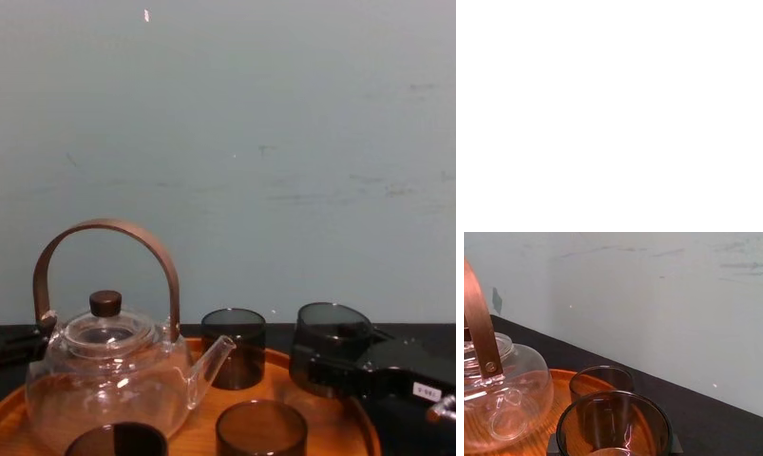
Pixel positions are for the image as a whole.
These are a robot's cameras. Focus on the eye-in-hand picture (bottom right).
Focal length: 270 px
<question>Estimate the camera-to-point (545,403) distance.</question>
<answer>301 millimeters</answer>
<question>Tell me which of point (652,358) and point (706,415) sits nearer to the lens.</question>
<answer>point (706,415)</answer>
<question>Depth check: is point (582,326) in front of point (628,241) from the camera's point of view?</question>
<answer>no</answer>
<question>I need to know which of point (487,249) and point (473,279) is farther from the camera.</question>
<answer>point (487,249)</answer>
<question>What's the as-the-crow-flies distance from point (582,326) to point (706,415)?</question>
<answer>292 millimeters</answer>
